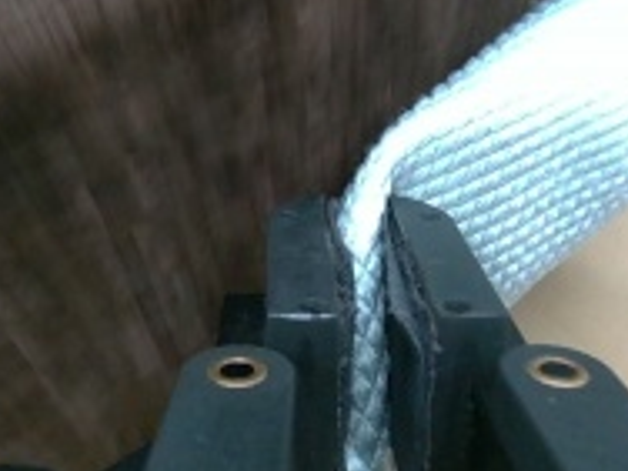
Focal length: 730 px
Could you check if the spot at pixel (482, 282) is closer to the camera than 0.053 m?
no

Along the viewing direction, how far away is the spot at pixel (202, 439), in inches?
2.4 in

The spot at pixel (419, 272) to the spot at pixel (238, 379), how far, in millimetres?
25 mm

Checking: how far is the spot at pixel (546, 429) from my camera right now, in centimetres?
6.2 cm

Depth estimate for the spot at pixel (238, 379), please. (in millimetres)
71 mm

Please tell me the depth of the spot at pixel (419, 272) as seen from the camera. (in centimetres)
8.4 cm

